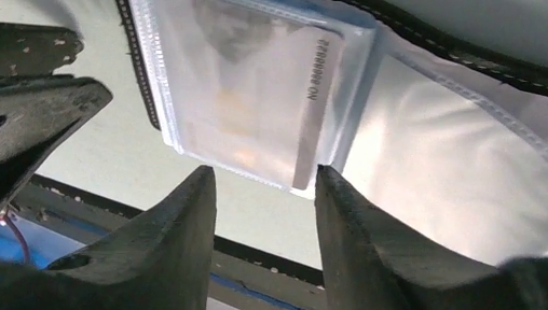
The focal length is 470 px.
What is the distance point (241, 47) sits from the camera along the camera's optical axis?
0.13 metres

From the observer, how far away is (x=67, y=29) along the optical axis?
0.570ft

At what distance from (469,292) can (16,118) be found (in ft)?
0.48

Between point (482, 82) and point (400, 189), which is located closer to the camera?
point (482, 82)

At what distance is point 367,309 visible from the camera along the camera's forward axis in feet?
0.24

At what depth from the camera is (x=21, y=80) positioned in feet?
0.48

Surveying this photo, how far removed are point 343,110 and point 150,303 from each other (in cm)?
8.6

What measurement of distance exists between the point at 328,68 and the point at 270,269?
0.21 m

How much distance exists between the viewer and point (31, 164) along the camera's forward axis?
0.16 m

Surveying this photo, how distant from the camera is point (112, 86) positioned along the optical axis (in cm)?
20.4

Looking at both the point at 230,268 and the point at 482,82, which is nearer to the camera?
the point at 482,82

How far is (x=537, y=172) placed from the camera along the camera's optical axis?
0.12m

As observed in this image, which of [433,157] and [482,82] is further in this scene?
[433,157]

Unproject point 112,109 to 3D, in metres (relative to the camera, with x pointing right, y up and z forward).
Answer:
(-0.078, 0.022, 0.223)

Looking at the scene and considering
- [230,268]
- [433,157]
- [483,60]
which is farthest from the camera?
[230,268]

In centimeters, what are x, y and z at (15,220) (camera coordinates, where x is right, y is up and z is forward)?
(-31.5, -7.9, 56.4)

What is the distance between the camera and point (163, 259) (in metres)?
0.08

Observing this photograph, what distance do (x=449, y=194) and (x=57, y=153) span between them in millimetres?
258

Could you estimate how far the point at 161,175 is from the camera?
10.31 inches

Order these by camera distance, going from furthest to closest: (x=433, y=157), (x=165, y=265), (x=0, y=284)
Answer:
(x=433, y=157), (x=165, y=265), (x=0, y=284)

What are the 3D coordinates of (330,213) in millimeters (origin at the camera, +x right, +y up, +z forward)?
(13, -14, 112)

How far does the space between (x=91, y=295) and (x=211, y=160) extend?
0.15 metres

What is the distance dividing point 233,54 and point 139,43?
0.04 meters
